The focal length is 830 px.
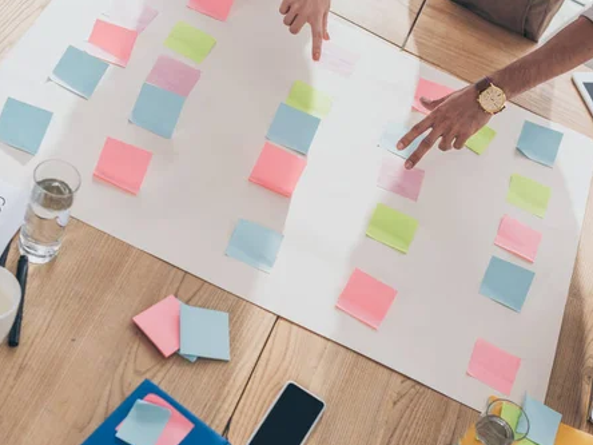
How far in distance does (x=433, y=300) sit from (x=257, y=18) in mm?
662

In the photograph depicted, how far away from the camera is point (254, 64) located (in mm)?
1557

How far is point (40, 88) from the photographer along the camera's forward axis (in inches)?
54.2

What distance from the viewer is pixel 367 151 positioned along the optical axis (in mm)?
1531

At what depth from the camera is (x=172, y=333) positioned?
1208 mm

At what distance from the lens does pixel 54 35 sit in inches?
57.0

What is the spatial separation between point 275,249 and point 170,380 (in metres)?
0.29

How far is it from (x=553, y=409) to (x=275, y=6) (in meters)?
0.93

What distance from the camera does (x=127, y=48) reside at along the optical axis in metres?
1.48

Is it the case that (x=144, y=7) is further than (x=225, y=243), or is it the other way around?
(x=144, y=7)

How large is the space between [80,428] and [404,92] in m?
0.92

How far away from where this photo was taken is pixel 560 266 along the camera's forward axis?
152 centimetres

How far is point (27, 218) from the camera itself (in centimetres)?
118

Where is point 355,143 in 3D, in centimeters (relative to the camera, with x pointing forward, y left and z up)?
(153, -11, 15)

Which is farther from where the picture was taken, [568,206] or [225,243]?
[568,206]

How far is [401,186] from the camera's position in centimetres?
151

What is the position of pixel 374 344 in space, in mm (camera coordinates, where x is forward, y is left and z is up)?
(1309, -124, -193)

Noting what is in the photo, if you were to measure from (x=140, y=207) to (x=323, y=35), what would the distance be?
0.54 m

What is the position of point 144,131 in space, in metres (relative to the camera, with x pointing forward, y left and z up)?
(1.40, 0.26, 0.15)

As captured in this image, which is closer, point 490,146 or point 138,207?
point 138,207

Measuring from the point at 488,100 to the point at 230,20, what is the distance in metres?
0.52
